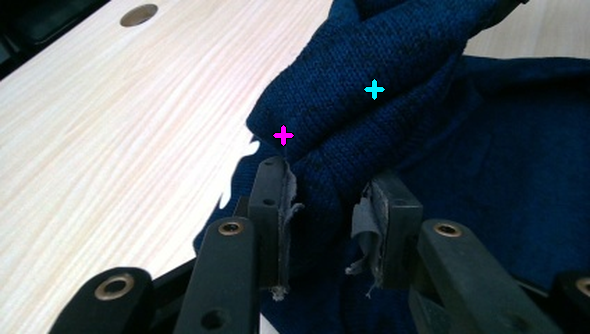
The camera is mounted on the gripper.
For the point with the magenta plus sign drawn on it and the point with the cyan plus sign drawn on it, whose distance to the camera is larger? Looks like the point with the magenta plus sign drawn on it.
